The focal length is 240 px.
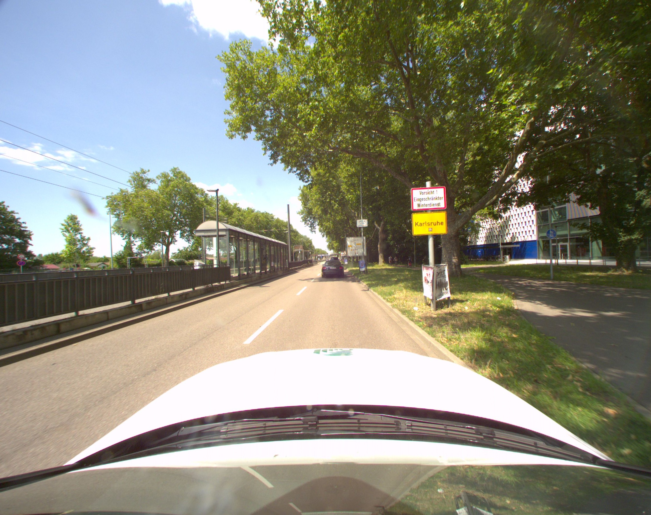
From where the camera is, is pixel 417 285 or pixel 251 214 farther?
pixel 251 214

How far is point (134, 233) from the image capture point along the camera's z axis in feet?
126

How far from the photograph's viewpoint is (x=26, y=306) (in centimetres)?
432

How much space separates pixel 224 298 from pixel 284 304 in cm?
313

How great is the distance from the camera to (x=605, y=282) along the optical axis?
1288cm

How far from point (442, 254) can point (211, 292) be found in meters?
12.6

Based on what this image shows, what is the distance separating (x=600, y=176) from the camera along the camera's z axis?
58.1ft

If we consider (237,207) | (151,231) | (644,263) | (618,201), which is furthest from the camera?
(237,207)

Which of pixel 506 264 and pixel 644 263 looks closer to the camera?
pixel 644 263

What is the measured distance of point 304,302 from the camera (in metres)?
9.10

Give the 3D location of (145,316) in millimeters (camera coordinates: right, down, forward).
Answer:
(-4982, 1609, 6579)

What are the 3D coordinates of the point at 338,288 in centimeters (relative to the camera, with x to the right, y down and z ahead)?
(49, 173, 1322)

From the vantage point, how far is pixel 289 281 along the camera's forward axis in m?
18.3

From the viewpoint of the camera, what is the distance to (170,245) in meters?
45.8

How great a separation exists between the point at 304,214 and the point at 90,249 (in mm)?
32943

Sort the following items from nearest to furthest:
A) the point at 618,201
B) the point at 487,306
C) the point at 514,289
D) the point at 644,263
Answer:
the point at 487,306 → the point at 514,289 → the point at 618,201 → the point at 644,263

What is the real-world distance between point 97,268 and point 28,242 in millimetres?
20360

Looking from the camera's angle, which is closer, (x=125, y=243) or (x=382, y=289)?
(x=382, y=289)

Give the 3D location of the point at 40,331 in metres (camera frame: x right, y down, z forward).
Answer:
(-5.31, 1.36, 4.46)

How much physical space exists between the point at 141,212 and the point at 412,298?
43614mm

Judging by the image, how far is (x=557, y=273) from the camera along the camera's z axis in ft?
60.2

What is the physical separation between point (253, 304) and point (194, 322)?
98.6 inches

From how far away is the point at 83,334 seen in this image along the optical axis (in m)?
4.96
